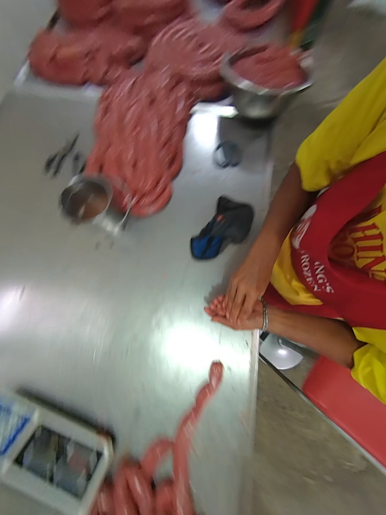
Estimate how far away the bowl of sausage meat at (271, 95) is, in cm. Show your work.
Edges: (232, 102), (308, 73)
Real size ≈ 27.3 cm
Size in pixels = sqrt((308 - 232)^2 + (102 - 73)^2) = 81 px
Focal length ≈ 170 px
Distance from the camera = focal length * real size / size in pixels = 170 * 27.3 / 81 = 57.3 cm
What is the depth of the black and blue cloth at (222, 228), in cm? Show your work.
Edges: (243, 202), (203, 260)
Real size ≈ 21.6 cm
Size in pixels = sqrt((243 - 203)^2 + (260 - 202)^2) = 70 px
Distance from the camera = focal length * real size / size in pixels = 170 * 21.6 / 70 = 52.5 cm
